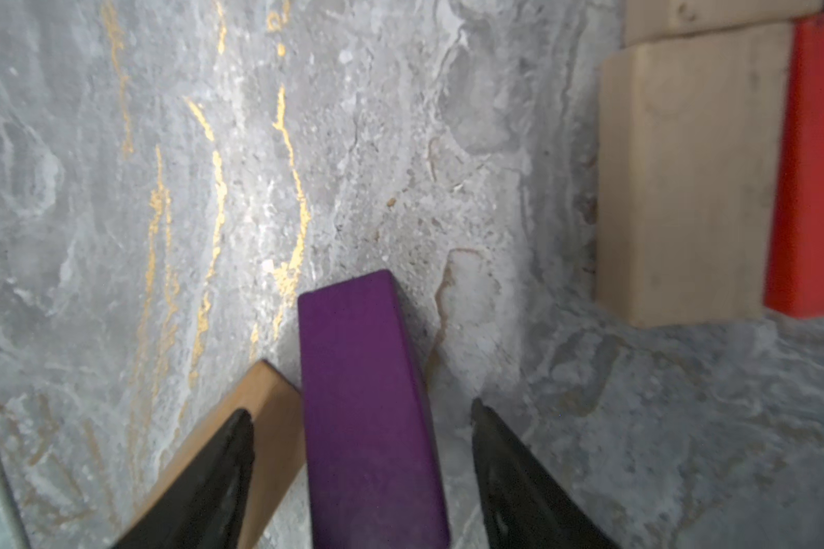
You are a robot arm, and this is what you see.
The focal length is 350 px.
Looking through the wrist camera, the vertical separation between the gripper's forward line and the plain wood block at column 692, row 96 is 7.9 centimetres up.
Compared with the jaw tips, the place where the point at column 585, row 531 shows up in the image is lower.
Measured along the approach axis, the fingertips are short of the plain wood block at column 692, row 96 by 1.7 centimetres.
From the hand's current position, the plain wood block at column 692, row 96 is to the right.
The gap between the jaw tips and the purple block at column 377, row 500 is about 2.7 centimetres.
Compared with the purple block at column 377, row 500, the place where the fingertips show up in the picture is higher.
